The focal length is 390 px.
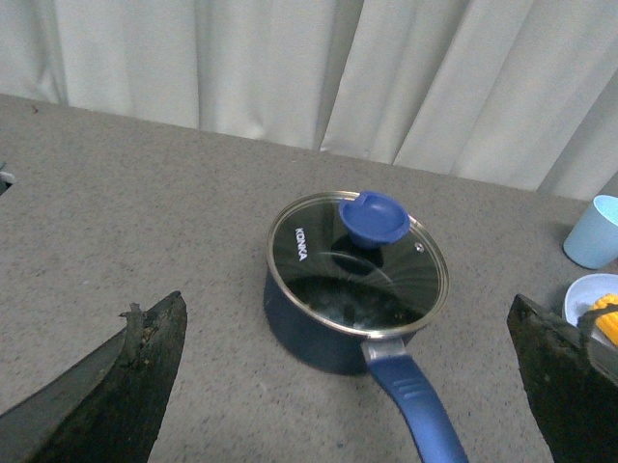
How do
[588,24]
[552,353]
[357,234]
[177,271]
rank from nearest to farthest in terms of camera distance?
1. [552,353]
2. [357,234]
3. [177,271]
4. [588,24]

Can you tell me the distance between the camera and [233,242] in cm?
45.0

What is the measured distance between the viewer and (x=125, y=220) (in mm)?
445

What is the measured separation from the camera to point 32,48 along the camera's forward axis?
542 mm

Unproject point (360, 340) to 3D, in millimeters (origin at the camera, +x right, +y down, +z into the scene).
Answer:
(39, 78, 293)

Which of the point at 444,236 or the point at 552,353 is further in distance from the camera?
the point at 444,236

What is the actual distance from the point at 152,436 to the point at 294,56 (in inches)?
20.61

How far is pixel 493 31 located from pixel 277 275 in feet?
1.390

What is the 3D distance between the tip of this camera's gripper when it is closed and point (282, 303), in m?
0.222

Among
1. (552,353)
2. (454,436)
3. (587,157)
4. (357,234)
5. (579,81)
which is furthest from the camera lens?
(587,157)

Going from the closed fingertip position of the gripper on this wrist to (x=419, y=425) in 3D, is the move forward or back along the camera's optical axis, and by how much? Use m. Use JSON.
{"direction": "forward", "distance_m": 0.134}

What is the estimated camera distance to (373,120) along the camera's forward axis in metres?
0.584

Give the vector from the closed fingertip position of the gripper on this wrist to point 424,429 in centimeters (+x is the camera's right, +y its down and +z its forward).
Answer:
(6.0, 9.9, 13.2)

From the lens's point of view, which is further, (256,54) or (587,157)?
(587,157)

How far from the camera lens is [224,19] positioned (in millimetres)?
507

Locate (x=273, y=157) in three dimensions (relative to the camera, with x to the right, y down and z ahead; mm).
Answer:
(-54, -122, 590)

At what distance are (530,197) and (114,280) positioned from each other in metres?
0.639

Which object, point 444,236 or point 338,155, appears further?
point 338,155

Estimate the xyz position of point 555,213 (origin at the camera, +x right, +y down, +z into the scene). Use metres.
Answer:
(0.405, -0.039, 0.626)

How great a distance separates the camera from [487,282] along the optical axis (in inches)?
19.04

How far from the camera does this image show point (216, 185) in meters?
0.519

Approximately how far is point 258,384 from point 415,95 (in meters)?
0.457

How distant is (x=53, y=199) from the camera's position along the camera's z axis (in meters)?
0.450

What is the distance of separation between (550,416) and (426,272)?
27.0 centimetres

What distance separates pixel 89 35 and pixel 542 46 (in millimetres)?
610

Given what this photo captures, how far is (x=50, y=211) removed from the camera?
1.429 feet

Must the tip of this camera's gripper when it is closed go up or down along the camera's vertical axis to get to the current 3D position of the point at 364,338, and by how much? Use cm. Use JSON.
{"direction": "down", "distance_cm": 5.7}
